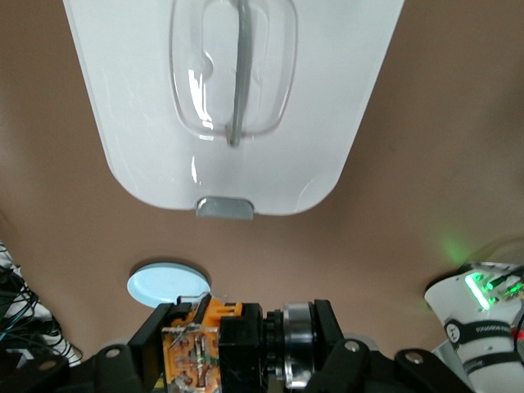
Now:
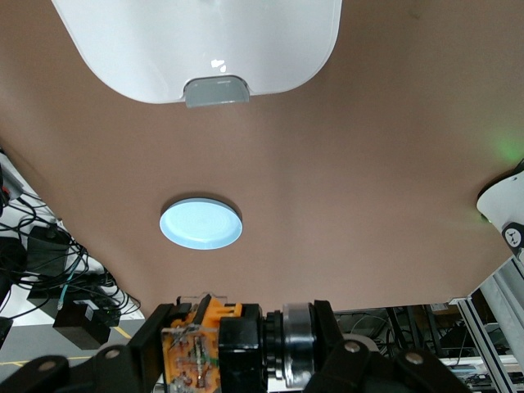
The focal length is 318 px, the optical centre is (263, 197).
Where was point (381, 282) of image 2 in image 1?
hidden
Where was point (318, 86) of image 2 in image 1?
hidden
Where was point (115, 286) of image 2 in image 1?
[59, 336]
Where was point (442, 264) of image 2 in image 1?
[389, 341]
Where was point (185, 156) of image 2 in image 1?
[168, 227]
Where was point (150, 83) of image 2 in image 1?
[166, 194]
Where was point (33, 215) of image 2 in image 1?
out of view
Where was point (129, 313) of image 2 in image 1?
hidden
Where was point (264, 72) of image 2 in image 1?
[271, 200]
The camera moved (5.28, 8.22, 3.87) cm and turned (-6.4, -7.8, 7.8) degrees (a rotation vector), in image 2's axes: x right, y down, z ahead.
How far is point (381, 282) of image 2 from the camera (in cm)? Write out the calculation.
Same point in image 1: hidden, so can't triangulate
Estimated depth: about 105.4 cm
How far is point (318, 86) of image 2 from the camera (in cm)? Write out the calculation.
Same point in image 1: hidden, so can't triangulate
Estimated depth: about 49.2 cm
